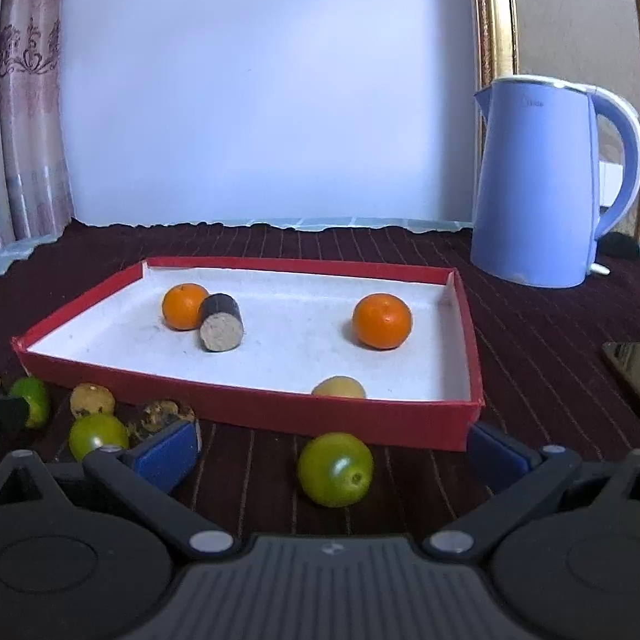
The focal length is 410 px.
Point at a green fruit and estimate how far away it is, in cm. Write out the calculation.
Location: (336, 468)
Edges: (297, 470), (373, 470)
Apparent size = 373 - 297 = 76 px
Real size ≈ 3.3 cm
Distance = focal length · real size / apparent size = 410 · 3.3 / 76 = 17.8 cm
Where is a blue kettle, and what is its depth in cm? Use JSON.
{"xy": [546, 178], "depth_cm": 37.3}
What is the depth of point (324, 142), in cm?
87.4
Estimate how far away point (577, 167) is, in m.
0.362
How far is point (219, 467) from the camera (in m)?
0.196
